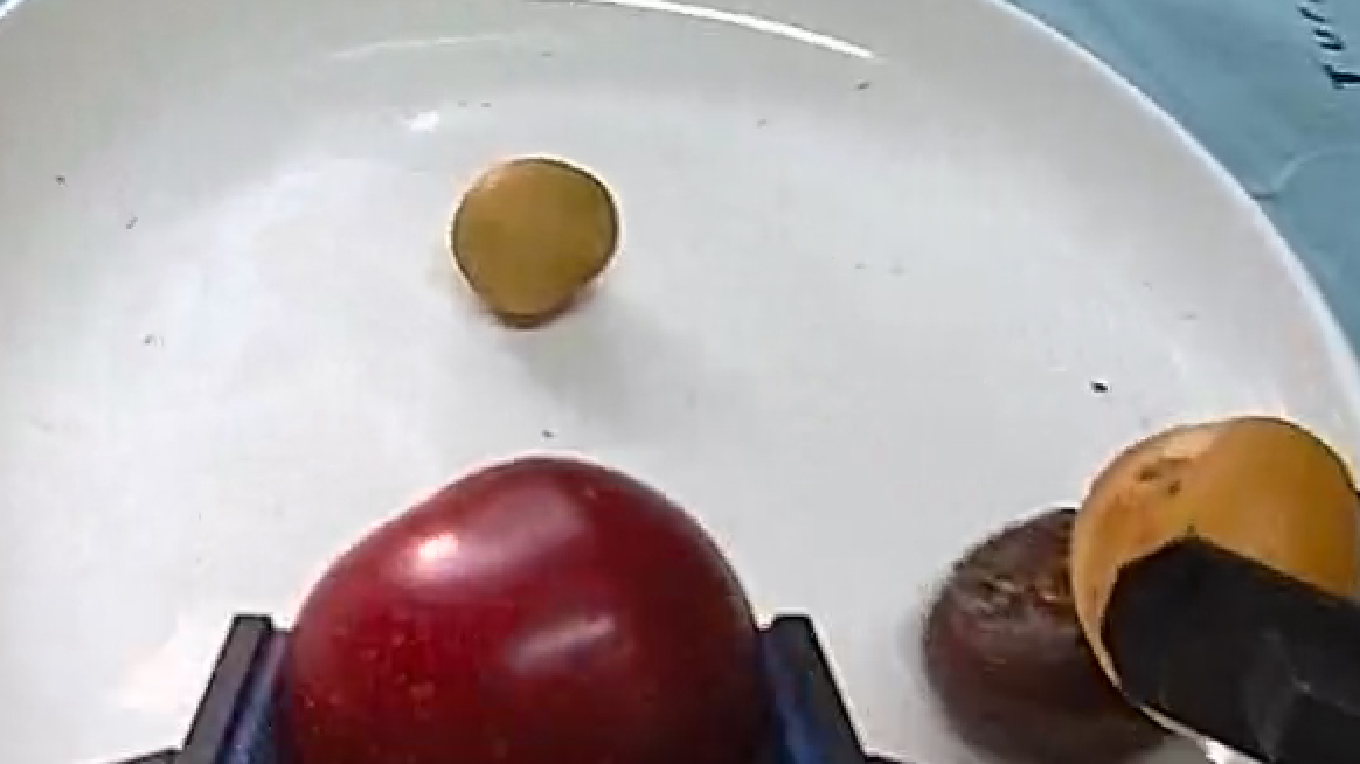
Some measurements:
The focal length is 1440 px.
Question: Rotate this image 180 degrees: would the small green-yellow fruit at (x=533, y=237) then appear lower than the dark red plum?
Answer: Yes

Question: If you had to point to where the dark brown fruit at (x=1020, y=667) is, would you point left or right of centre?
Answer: Right

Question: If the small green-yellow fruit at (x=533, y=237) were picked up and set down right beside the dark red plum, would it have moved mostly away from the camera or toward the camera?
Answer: Toward the camera

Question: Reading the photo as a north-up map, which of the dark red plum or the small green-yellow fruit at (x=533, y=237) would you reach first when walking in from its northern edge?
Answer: The small green-yellow fruit

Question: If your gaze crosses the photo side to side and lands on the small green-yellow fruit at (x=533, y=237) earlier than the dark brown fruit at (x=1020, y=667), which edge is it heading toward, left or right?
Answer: Right

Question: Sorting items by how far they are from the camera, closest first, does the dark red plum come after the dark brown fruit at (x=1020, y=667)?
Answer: No

